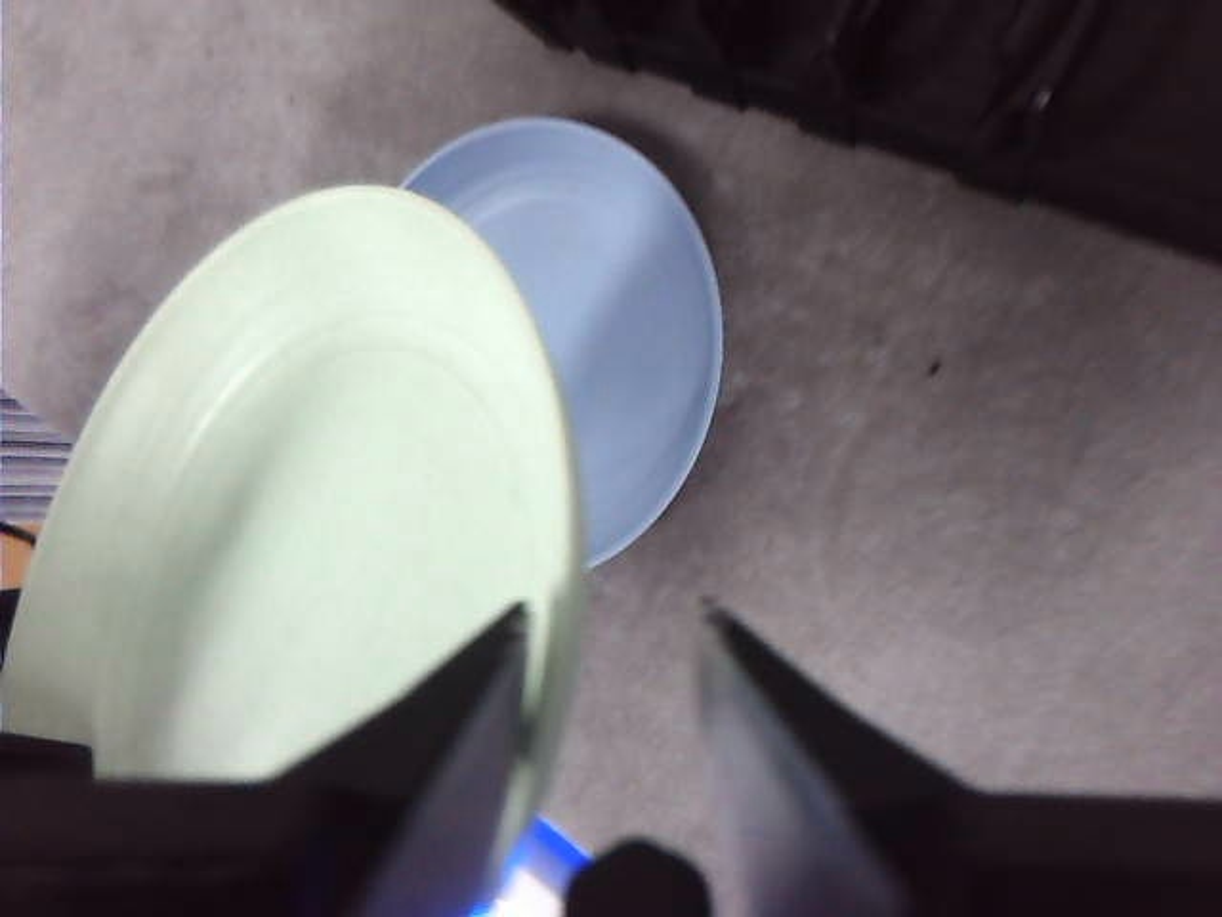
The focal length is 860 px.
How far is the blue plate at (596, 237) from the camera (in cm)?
37.8
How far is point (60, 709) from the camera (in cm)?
20.4
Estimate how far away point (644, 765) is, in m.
0.38
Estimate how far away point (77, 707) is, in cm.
20.5
